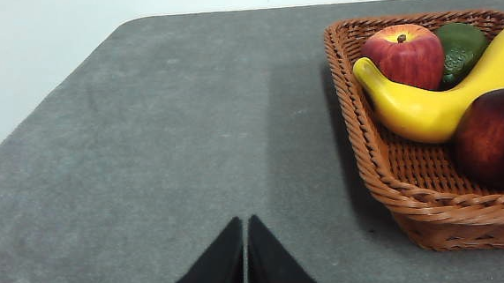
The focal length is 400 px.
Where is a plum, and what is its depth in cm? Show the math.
Location: (491, 136)
Opposite edges: (487, 93), (487, 185)
Apparent span = 185 - 93 = 92 px
Real span ≈ 6.1 cm
Depth = focal length · real span / apparent span = 400 · 6.1 / 92 = 26.5 cm
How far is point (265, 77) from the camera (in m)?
0.473
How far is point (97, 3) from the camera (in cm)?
71.5
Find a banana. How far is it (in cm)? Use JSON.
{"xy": [438, 96], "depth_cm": 30.0}
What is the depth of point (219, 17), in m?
0.696
